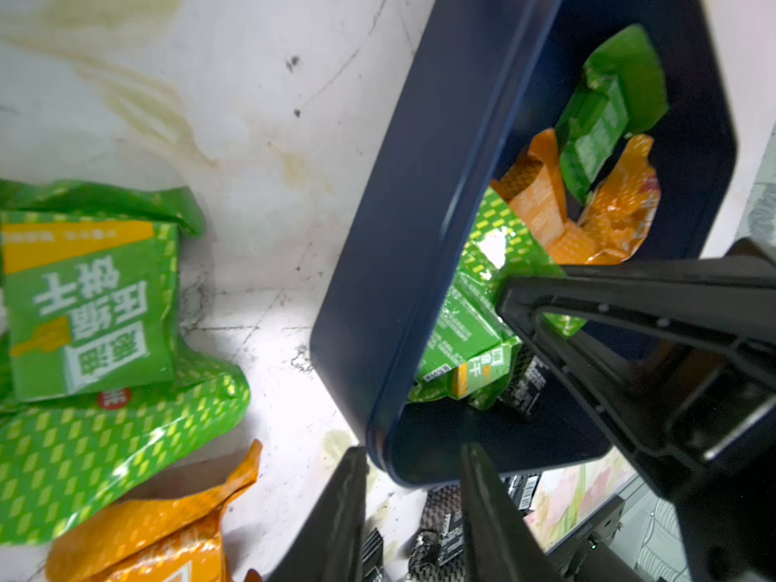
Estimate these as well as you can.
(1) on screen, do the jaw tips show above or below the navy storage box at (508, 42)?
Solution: Below
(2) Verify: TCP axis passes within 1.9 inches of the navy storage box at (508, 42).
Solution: No
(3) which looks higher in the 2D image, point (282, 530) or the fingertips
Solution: The fingertips
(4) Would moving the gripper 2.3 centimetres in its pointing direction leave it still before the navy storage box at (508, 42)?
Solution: Yes
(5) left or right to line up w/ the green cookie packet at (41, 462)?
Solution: left
